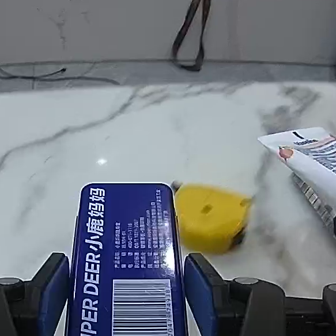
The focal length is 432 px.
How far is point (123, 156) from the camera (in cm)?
35.1
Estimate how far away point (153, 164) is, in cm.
34.4
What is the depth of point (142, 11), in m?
1.254
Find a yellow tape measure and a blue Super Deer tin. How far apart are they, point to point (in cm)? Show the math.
Yellow tape measure: pixel (213, 217), depth: about 27.6 cm
Blue Super Deer tin: pixel (125, 266), depth: about 14.0 cm
Gap in the image plane: about 5.5 cm
Depth gap = 27.6 - 14.0 = 13.6 cm
Total distance = sqrt(gap in the image plane^2 + depth gap^2) = sqrt(5.5^2 + 13.6^2) = 14.7 cm
